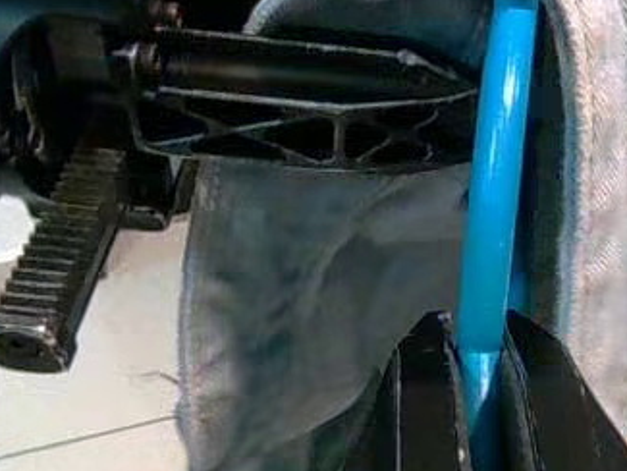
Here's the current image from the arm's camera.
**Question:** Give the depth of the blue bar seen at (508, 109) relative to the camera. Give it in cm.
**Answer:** 9.5 cm

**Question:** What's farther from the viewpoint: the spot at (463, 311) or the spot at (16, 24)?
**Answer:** the spot at (16, 24)

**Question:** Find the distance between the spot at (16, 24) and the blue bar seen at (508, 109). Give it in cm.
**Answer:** 8.4 cm

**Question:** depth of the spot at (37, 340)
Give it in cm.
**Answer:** 13.4 cm

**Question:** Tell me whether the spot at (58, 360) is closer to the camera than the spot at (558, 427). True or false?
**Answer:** false

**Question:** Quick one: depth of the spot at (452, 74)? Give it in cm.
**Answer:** 12.8 cm

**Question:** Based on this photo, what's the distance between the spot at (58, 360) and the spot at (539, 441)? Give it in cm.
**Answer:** 9.1 cm

